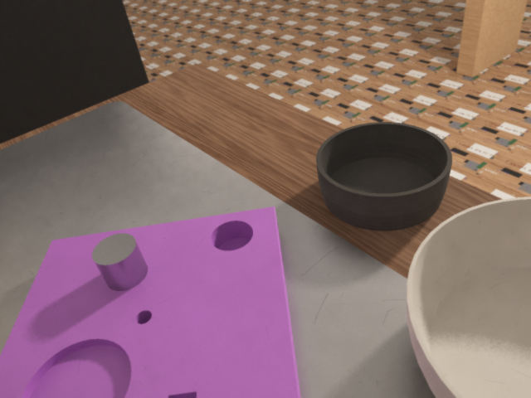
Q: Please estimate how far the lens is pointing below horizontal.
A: 39°
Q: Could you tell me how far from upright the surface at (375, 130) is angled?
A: 1°
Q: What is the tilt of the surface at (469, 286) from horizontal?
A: 0°
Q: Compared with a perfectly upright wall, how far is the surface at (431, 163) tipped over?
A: 7°
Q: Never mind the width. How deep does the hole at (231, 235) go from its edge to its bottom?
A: 0.013 m
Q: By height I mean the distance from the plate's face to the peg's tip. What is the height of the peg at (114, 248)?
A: 0.019 m
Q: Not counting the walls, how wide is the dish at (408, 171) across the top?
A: 0.073 m
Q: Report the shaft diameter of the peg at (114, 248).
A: 0.022 m
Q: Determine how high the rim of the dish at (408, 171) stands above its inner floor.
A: 0.025 m
